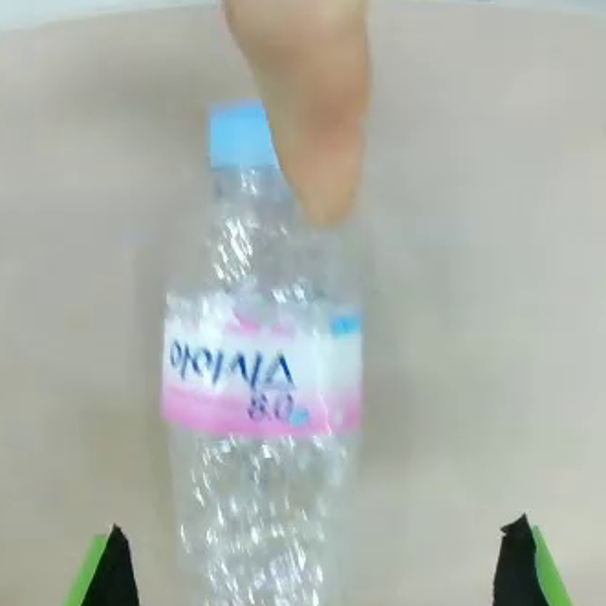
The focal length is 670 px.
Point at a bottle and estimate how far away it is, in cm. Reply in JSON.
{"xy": [260, 456], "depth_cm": 17.9}
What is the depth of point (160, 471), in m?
0.227
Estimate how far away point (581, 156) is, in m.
0.211
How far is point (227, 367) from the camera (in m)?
0.168
